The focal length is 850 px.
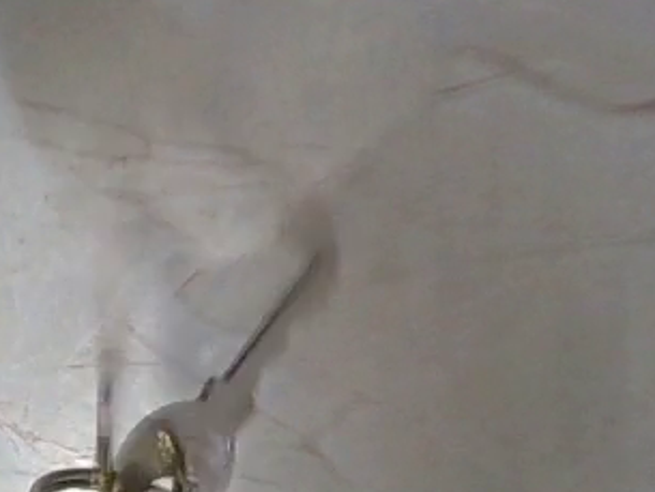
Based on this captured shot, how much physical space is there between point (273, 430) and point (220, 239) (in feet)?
0.084

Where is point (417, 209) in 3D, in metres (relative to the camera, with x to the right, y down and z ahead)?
(0.010, -0.004, 0.103)

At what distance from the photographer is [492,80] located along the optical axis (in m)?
0.100

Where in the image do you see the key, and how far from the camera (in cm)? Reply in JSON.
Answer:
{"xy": [179, 456], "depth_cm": 10.5}

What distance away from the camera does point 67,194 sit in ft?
0.348

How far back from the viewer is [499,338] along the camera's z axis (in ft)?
0.342

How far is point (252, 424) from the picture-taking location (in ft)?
0.355

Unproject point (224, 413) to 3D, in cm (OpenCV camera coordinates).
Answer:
(-1.3, 2.2, 10.8)

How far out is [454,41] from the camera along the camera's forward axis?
0.100 metres

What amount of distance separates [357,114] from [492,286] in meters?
0.026

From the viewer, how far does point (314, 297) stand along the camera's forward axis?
10.5cm

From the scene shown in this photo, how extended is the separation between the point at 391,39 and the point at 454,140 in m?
0.014

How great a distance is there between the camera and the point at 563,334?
0.339 feet

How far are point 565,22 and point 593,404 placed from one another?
4.4 cm

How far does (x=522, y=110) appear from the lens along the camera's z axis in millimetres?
101
